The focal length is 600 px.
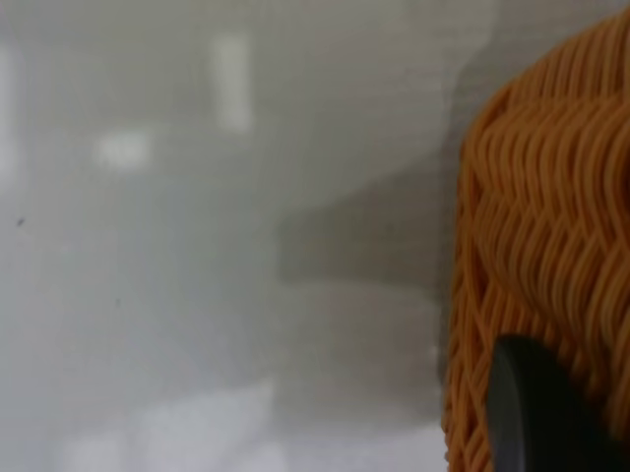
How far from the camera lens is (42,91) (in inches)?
5.62

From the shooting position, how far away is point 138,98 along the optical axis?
0.495 ft

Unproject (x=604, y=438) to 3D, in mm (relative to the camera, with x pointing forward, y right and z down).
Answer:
(93, 43, 30)

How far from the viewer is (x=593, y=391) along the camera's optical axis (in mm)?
102

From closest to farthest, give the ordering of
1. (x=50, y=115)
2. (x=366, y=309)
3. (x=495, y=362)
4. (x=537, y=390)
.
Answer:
(x=537, y=390) < (x=495, y=362) < (x=50, y=115) < (x=366, y=309)

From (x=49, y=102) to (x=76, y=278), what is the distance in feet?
0.147

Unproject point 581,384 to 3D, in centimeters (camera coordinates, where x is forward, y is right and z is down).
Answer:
(10.5, 4.5, 2.5)

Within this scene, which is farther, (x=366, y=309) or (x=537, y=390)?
(x=366, y=309)

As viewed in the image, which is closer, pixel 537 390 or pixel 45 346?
pixel 537 390

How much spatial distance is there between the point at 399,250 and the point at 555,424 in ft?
0.289

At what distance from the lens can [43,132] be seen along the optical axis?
0.476 feet

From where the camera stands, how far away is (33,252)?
0.152 m

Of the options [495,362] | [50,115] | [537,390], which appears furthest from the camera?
[50,115]

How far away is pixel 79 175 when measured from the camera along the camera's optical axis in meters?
0.151

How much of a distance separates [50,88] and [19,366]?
7.1 cm

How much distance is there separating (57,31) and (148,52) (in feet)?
0.067

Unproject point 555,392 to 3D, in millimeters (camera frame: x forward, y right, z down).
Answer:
(102, 39, 25)

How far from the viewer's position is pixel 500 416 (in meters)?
0.114

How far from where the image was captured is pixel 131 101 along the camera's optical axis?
0.151 m

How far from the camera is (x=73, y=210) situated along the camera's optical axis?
15.3 cm

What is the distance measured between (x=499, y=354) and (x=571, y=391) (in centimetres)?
1.8

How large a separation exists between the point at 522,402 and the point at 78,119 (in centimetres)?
11.8

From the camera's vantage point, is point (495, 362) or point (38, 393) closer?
point (495, 362)
